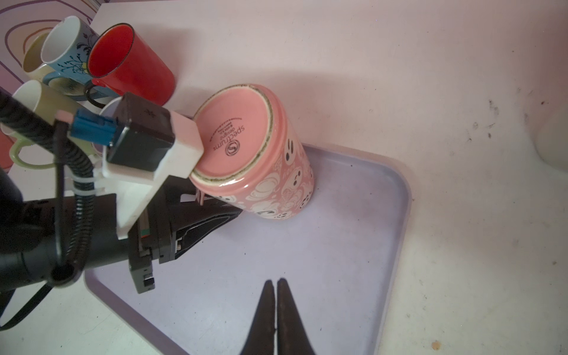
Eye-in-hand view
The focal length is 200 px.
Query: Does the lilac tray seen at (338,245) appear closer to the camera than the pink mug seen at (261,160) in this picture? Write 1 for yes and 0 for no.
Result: 0
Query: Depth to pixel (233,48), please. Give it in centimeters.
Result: 33.5
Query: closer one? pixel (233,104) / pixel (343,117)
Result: pixel (233,104)
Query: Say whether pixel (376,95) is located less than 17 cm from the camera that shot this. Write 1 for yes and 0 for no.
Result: 0
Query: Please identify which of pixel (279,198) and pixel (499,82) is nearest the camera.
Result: pixel (279,198)
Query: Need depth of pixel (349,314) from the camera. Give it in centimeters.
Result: 19.3
